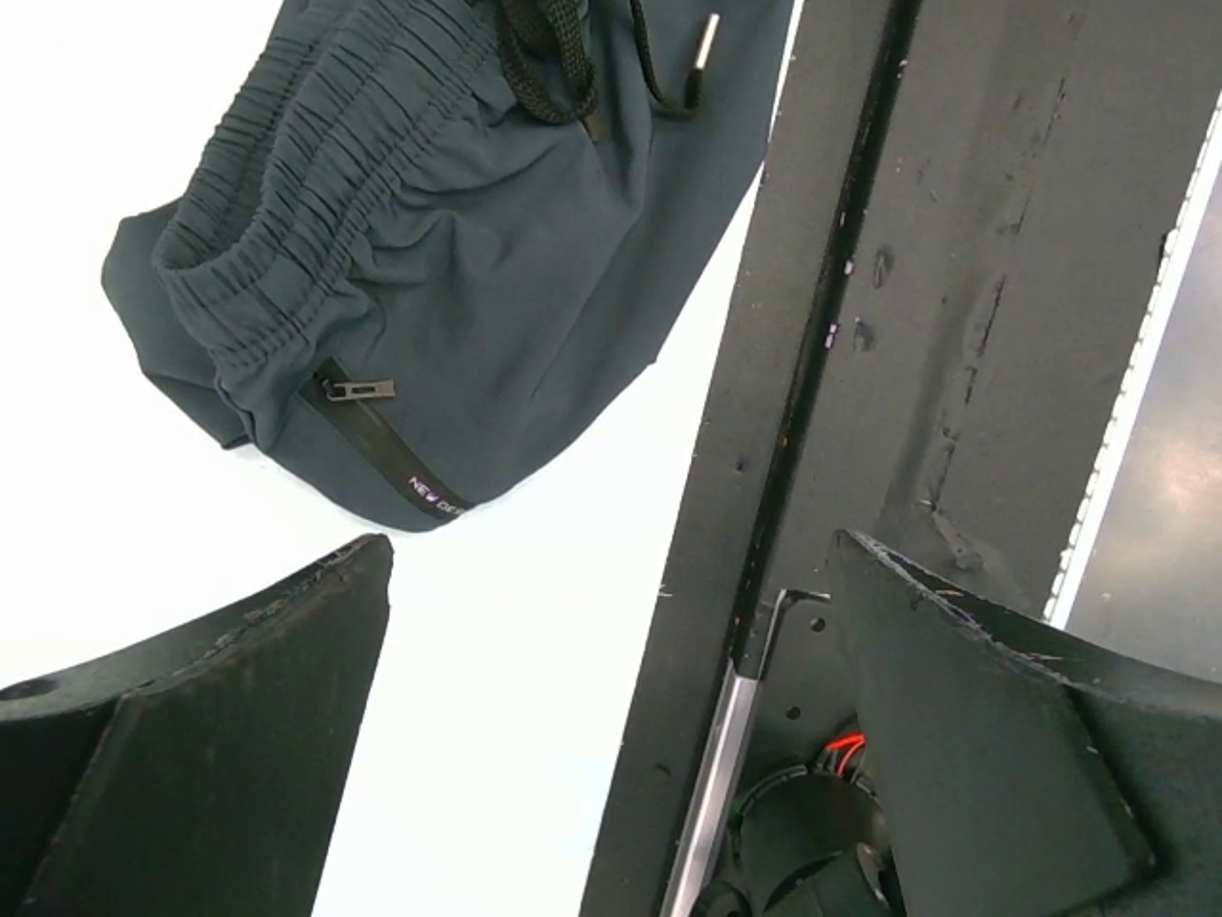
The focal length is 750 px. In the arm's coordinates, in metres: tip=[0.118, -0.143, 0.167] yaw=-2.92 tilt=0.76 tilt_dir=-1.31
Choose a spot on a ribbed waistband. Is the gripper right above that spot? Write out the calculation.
Ribbed waistband: at (350, 94)
Spot straight below the gripper: (627, 460)
Error right in the picture ≈ -0.078 m
Error up in the picture ≈ 0.117 m
Picture right, in the arm's axes = (cos(yaw), sin(yaw)) = (cos(-2.92), sin(-2.92)) = (-0.976, -0.220)
Picture up, in the arm's axes = (-sin(yaw), cos(yaw)) = (0.220, -0.976)
Move = error right · picture right + error up · picture up = -0.078 · (-0.976, -0.220) + 0.117 · (0.220, -0.976) = (0.102, -0.097) m
Target = tip + move = (0.118, -0.143) + (0.102, -0.097) = (0.220, -0.240) m
Length of the move = √(0.102² + (-0.097)²) = 0.141 m
Lined up (within 0.02 m)? 0.141 ≥ 0.02, so no
